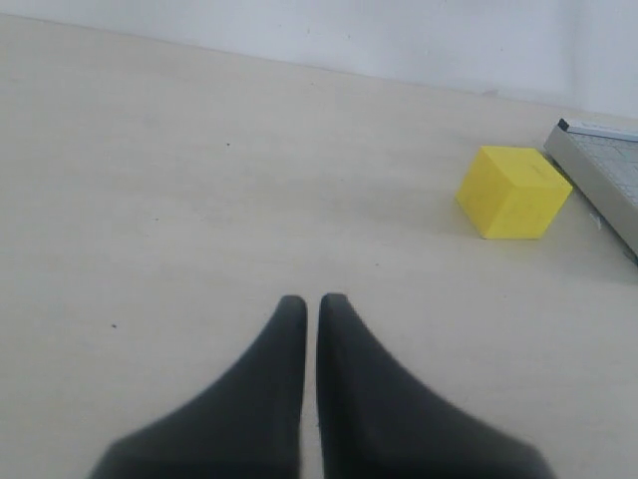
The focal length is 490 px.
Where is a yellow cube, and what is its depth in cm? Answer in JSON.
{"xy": [512, 194], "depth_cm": 41.2}
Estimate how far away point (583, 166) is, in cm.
53.2
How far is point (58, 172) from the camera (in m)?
0.395
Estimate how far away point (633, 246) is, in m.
0.455
